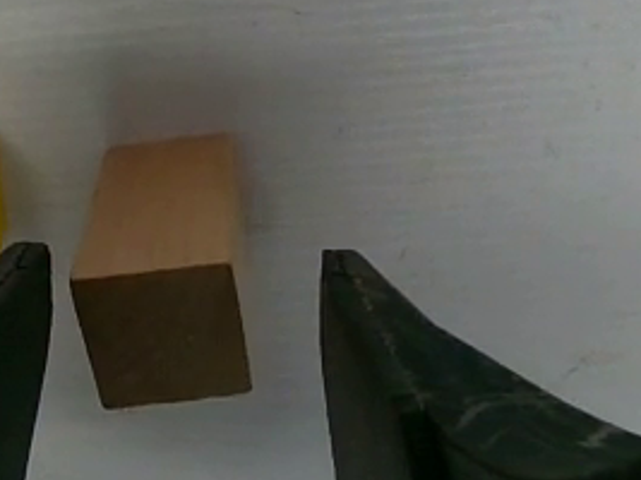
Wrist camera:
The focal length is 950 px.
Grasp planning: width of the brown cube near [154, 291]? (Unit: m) 0.024 meters
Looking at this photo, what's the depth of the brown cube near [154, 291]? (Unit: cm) 14.0 centimeters
